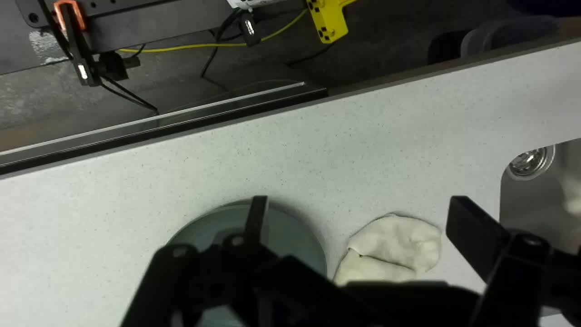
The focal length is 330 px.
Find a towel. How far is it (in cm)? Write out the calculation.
Location: (394, 248)
Edge pixels: (347, 251), (440, 244)
Apparent size = √((440 - 347)² + (251 - 244)²) = 93 px
True size ≈ 15.9 cm
Distance = focal length × true size / apparent size = 330 × 15.9 / 93 = 56.4 cm
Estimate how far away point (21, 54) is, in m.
0.41
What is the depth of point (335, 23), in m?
0.45
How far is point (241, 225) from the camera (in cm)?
48.9
